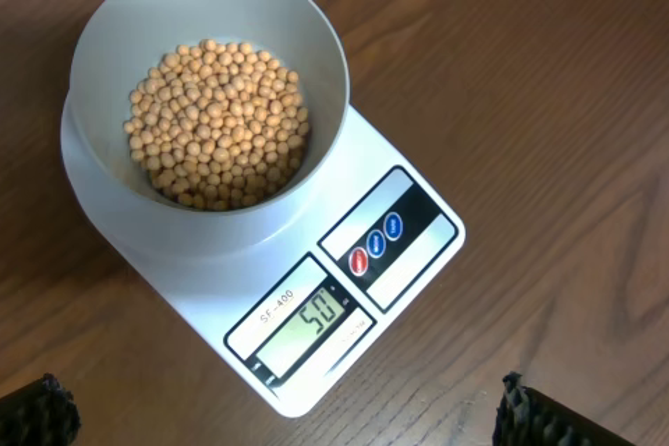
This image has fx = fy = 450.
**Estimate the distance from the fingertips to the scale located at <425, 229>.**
192 mm

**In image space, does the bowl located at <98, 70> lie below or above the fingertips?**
above

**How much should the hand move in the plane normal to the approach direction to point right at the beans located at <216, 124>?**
left by 35 mm and up by 30 mm

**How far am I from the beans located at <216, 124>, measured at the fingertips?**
163 mm

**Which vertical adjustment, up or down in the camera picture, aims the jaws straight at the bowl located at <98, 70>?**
up

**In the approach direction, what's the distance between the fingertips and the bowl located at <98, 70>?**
146 mm

